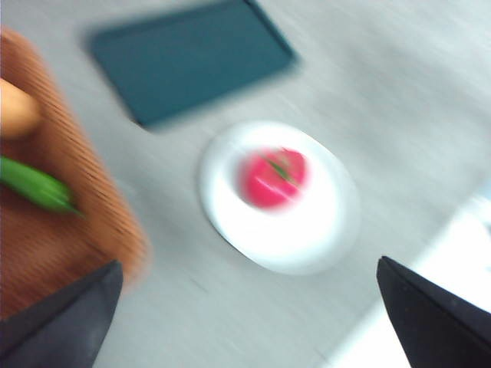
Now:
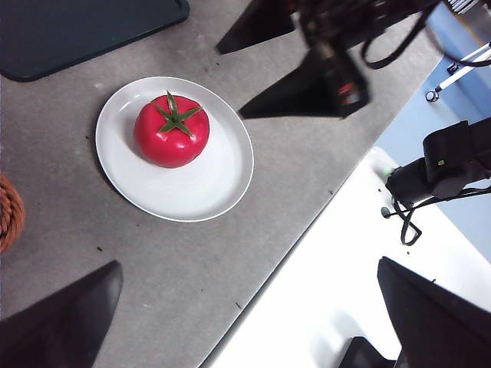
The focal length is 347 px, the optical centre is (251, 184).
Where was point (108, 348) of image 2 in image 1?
out of view
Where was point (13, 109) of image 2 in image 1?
[141, 154]
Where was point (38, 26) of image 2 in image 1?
[166, 80]
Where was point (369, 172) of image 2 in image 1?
[481, 231]
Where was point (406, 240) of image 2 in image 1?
out of view
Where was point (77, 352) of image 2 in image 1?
on the gripper
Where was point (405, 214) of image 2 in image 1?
out of view
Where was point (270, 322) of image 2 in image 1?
out of view
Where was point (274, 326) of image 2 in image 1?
out of view
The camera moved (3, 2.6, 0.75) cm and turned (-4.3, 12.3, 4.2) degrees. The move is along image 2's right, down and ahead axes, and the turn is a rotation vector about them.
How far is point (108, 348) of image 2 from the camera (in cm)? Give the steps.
Match in image 1: out of view, so can't triangulate
Depth by eye ≈ 32.0 cm
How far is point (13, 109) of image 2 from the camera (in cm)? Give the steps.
Match in image 1: (141, 154)
Lens distortion: small
Corrected for the turn = (141, 154) rotated by (4.3, -12.3, -4.2) degrees = (47, 135)
Shift in x = 47 - 13 = 34 px
Pixels from centre = 47 - 251 = -204 px
Depth = (focal length × move right - pixels from centre × move ahead) / shift = (347 × 3 - (-204) × 0.75) / 34 = (1041 - (-153)) / 34 = 1194 / 34 = 35.1 cm
